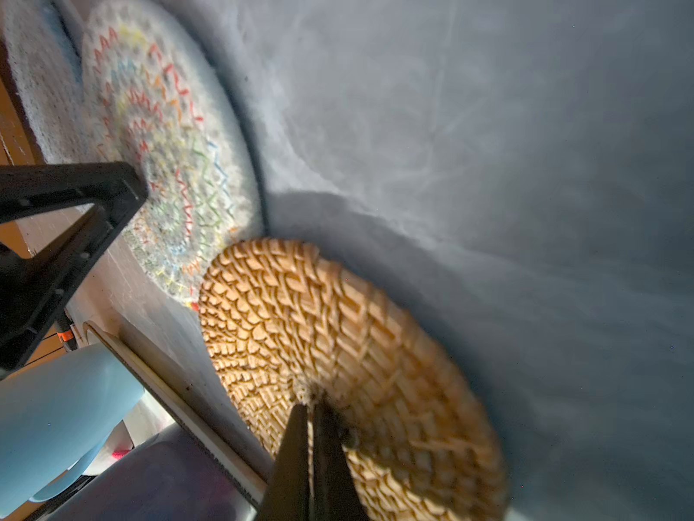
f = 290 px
range to the rattan coaster at [314, 316] (inches) = 3.0
depth at the spot at pixel [53, 58] (inches) = 4.6
distance camera to the spot at pixel [151, 195] (inches) = 4.1
the spot at pixel [399, 396] observed depth (inches) = 2.7
more remote of the spot at pixel [195, 87] and the spot at pixel [41, 433] = spot at pixel [41, 433]
the spot at pixel [185, 419] z-depth (inches) = 6.5
the spot at pixel [455, 90] z distance from camera (inches) = 1.9
